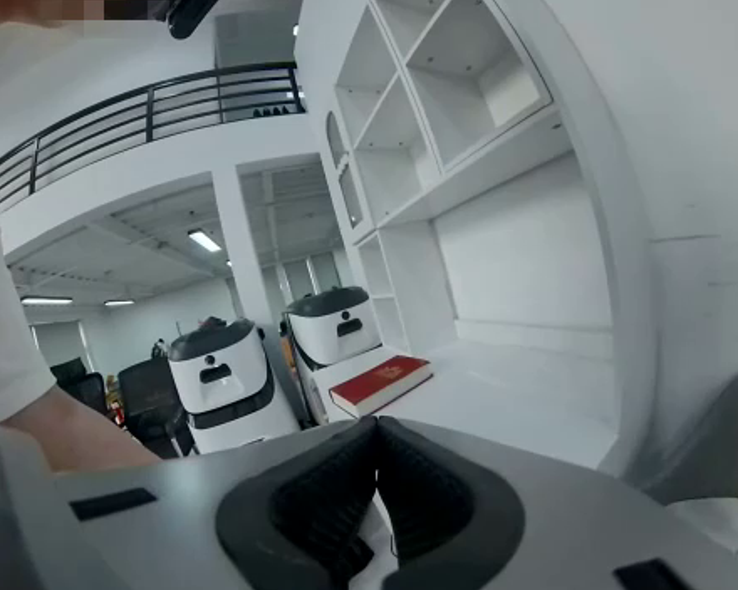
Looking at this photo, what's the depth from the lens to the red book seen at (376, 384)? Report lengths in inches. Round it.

About 27 inches.

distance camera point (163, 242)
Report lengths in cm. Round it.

About 315 centimeters.

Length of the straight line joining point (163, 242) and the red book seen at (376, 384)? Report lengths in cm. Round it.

About 407 centimeters.

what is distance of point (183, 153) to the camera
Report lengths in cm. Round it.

About 178 centimeters.

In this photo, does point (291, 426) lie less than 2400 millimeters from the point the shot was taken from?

Yep.

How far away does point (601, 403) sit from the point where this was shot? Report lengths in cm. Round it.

About 35 centimeters.

